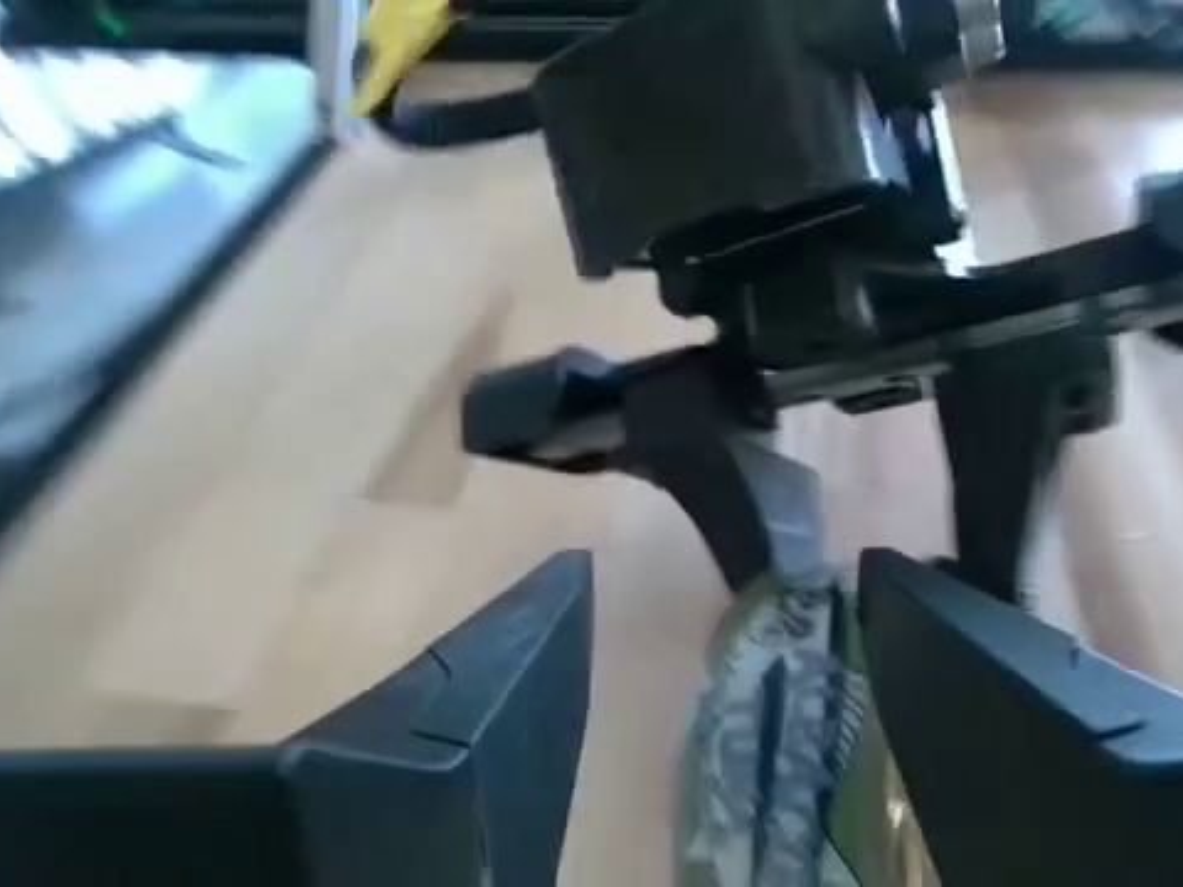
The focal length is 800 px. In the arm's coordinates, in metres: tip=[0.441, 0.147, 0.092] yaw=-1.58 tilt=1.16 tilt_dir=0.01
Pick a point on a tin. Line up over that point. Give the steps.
Tin: pixel (775, 703)
Where the gripper would land: (738, 663)
Offset right in the picture ≈ 0.005 m
Offset up in the picture ≈ -0.008 m
Picture right, in the arm's axes = (cos(yaw), sin(yaw)) = (cos(-1.58), sin(-1.58)) = (-0.009, -1.000)
Picture up, in the arm's axes = (-sin(yaw), cos(yaw)) = (1.000, -0.009)
Move = offset right × picture right + offset up × picture up = 0.005 × (-0.009, -1.000) + (-0.008) × (1.000, -0.009) = (-0.008, -0.005) m
New position = tip + move = (0.441, 0.147) + (-0.008, -0.005) = (0.433, 0.142) m
Length of the move = √((-0.008)² + (-0.005)²) = 0.009 m
Lined up already (within 0.02 m)? 0.009 < 0.02, so yes
